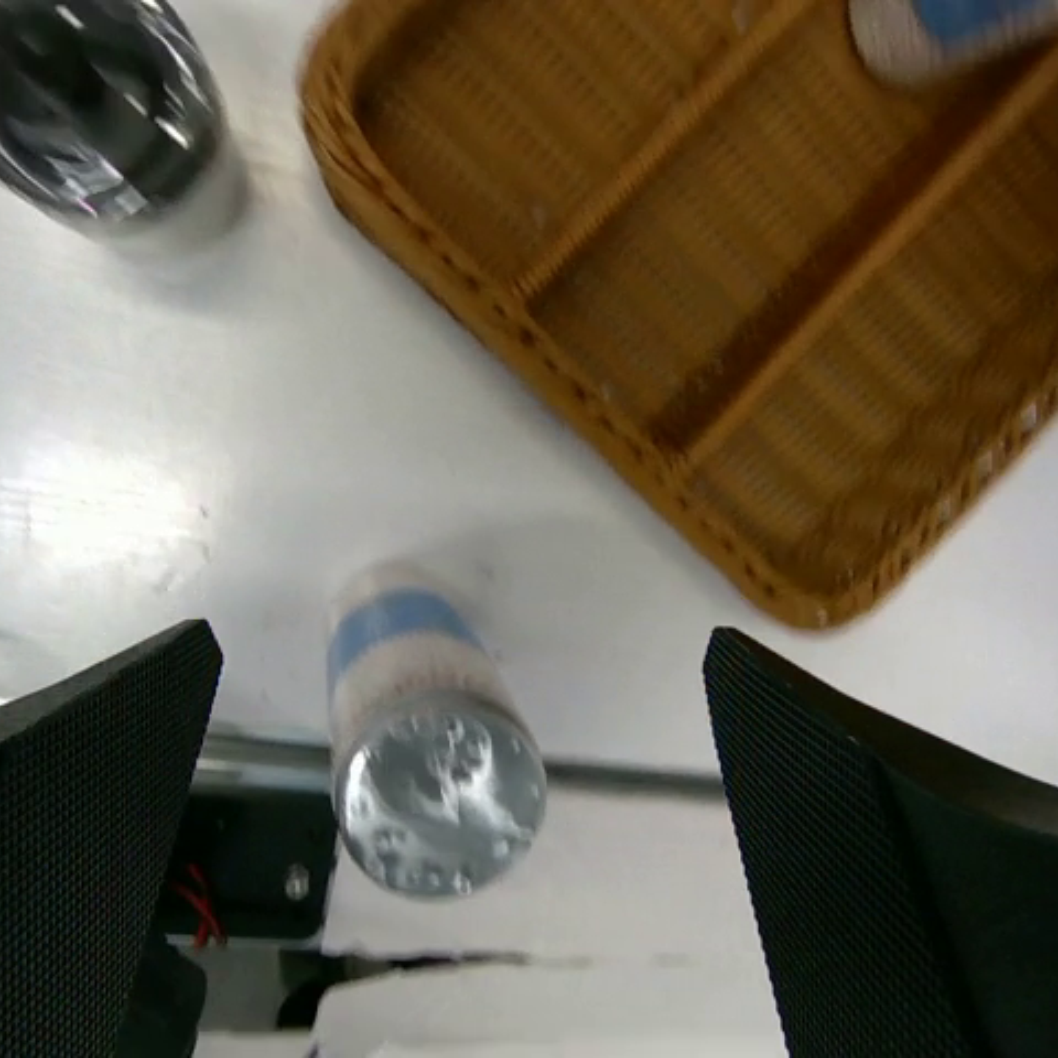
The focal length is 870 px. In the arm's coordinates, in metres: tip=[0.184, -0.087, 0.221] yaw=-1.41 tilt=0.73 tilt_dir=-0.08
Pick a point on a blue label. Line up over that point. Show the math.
Blue label: pixel (408, 611)
Going straight down, the gripper lands at: (371, 487)
Gap right in the image: about 0.008 m
Gap up in the image: about -0.037 m
Image right, in the arm's axes = (cos(yaw), sin(yaw)) = (cos(-1.41), sin(-1.41)) = (0.160, -0.987)
Image up, in the arm's axes = (-sin(yaw), cos(yaw)) = (0.987, 0.160)
Move = gap right * image right + gap up * image up = 0.008 * (0.160, -0.987) + (-0.037) * (0.987, 0.160) = (-0.035, -0.014) m
Target = tip + move = (0.184, -0.087) + (-0.035, -0.014) = (0.149, -0.101) m
Distance to move = sqrt((-0.035)^2 + (-0.014)^2) = 0.038 m
Lined up already (within 0.02 m)? 0.038 >= 0.02, so no
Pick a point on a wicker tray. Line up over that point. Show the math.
Wicker tray: pixel (810, 287)
Going straight down, the gripper lands at: (371, 487)
Gap right in the image: about 0.170 m
Gap up in the image: about 0.082 m
Image right, in the arm's axes = (cos(yaw), sin(yaw)) = (cos(-1.41), sin(-1.41)) = (0.160, -0.987)
Image up, in the arm's axes = (-sin(yaw), cos(yaw)) = (0.987, 0.160)
Move = gap right * image right + gap up * image up = 0.170 * (0.160, -0.987) + 0.082 * (0.987, 0.160) = (0.108, -0.155) m
Target = tip + move = (0.184, -0.087) + (0.108, -0.155) = (0.292, -0.242) m
Distance to move = sqrt(0.108^2 + (-0.155)^2) = 0.189 m
Lined up already (within 0.02 m)? 0.189 >= 0.02, so no
